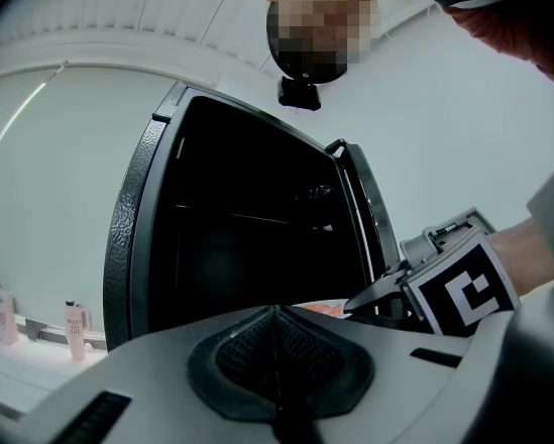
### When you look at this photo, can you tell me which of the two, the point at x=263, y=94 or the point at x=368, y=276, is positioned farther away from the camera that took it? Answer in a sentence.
Of the point at x=263, y=94 and the point at x=368, y=276, the one with the larger depth is the point at x=263, y=94.

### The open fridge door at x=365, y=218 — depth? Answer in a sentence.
From the lens, the open fridge door at x=365, y=218 is about 305mm away.

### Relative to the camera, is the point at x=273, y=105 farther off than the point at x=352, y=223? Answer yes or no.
yes

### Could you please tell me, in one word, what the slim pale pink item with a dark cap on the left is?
Bottle

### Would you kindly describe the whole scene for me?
A black, box-shaped appliance that looks like a small fridge stands open in a pale room, and its interior is very dark. Pale pink bottles stand on the left, and a gripper with a black-and-white marker is on the right. At the top is a person with a blurred-out face, wearing something dark on their head.

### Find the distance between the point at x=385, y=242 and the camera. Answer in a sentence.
The range from the camera to the point at x=385, y=242 is 267mm.

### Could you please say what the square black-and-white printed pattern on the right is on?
The pattern is on a grey gripper.

